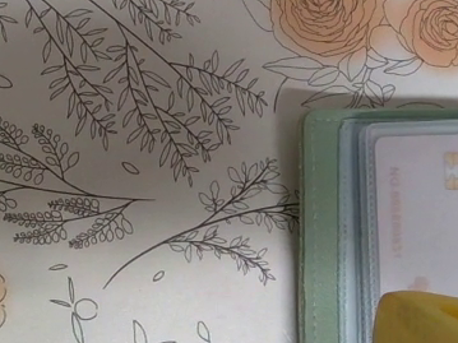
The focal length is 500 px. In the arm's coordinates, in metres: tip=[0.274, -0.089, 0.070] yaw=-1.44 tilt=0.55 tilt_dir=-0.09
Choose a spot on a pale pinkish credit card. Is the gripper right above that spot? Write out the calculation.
Pale pinkish credit card: at (454, 205)
Spot straight below the gripper: (140, 259)
Offset right in the image ≈ 0.095 m
Offset up in the image ≈ 0.015 m
Image right, in the arm's axes = (cos(yaw), sin(yaw)) = (cos(-1.44), sin(-1.44)) = (0.130, -0.991)
Image up, in the arm's axes = (-sin(yaw), cos(yaw)) = (0.991, 0.130)
Move = offset right × image right + offset up × image up = 0.095 × (0.130, -0.991) + 0.015 × (0.991, 0.130) = (0.027, -0.092) m
Goal = tip + move = (0.274, -0.089) + (0.027, -0.092) = (0.301, -0.181) m
Length of the move = √(0.027² + (-0.092)²) = 0.096 m
Lined up (within 0.02 m)? 0.096 ≥ 0.02, so no
